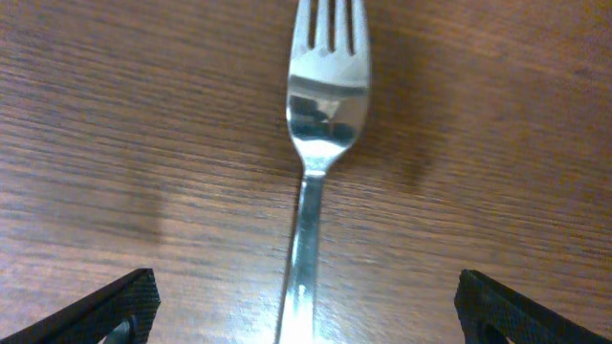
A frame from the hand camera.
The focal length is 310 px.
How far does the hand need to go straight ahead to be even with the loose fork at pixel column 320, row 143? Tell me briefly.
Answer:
Approximately 23 millimeters.
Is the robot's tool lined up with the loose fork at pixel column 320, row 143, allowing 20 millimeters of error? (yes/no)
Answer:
No
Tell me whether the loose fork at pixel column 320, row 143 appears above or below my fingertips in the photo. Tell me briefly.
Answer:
The loose fork at pixel column 320, row 143 appears above the fingertips in the photo.
